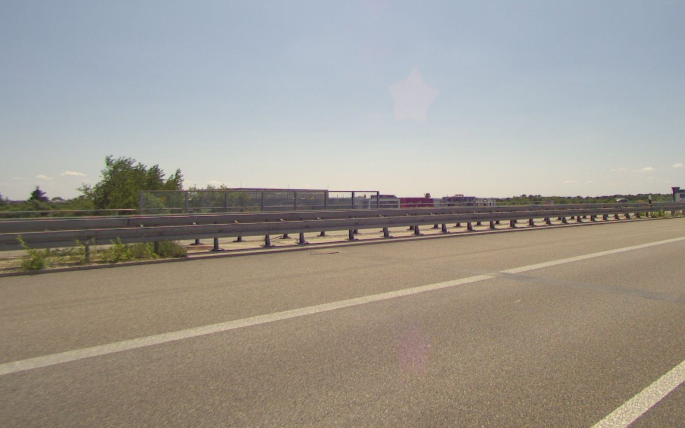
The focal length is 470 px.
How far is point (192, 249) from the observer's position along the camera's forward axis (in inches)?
440

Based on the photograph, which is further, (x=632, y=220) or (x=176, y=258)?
(x=632, y=220)

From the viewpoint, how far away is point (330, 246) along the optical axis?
12.1m

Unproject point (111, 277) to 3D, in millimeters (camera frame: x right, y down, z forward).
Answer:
(-3835, 1010, 8184)

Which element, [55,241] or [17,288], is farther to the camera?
[55,241]

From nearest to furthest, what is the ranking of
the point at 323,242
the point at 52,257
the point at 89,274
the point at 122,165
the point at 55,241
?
the point at 89,274 → the point at 55,241 → the point at 52,257 → the point at 323,242 → the point at 122,165

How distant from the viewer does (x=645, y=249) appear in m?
11.0

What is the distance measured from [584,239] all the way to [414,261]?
6.94 m

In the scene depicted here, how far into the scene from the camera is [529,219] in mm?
21559

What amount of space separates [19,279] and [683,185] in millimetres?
83196

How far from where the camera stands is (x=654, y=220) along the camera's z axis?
21.8 meters

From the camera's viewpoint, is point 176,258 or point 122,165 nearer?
point 176,258

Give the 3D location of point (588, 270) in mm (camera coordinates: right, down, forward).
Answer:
(4466, 992, 8263)

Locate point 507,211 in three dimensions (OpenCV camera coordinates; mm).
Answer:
(6321, -94, 17532)

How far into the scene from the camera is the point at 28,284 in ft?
24.8

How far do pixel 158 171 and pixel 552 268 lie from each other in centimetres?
7753

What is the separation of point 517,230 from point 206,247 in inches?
423

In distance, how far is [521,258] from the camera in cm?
992

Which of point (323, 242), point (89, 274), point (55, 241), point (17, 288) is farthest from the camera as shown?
point (323, 242)

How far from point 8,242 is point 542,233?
1416cm

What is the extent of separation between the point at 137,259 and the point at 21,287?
8.03 feet

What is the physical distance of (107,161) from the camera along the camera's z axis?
76800 mm

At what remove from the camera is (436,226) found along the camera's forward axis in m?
18.3
